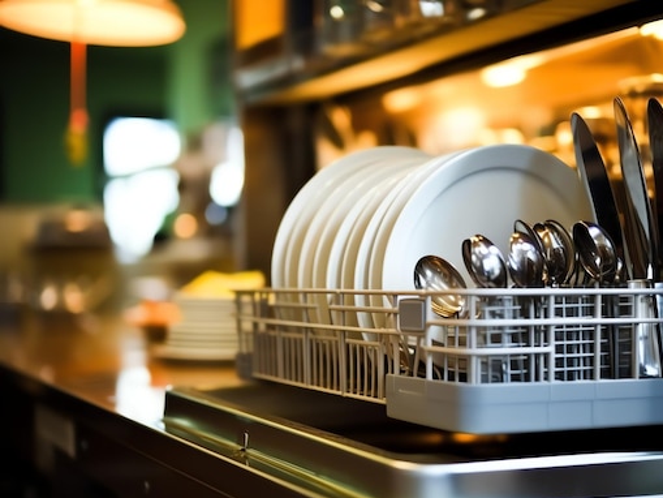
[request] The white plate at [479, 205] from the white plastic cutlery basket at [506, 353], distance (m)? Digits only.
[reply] 0.35
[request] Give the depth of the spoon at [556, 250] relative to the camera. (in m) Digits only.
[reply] 1.41
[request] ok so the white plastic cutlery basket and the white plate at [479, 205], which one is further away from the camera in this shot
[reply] white plate
